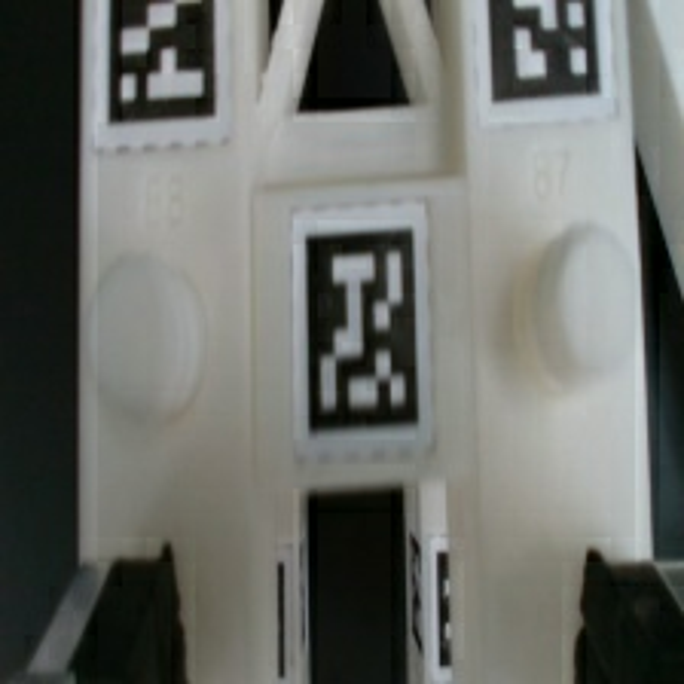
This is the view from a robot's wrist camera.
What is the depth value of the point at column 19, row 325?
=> 0.187 metres
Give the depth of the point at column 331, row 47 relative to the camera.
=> 0.176 metres
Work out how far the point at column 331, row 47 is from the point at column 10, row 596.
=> 0.183 metres
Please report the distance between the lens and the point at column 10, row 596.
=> 0.202 metres
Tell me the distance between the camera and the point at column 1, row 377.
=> 0.190 metres
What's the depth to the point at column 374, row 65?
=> 0.177 metres
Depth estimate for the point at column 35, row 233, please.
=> 0.183 metres
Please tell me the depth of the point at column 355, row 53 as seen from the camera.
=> 0.176 metres
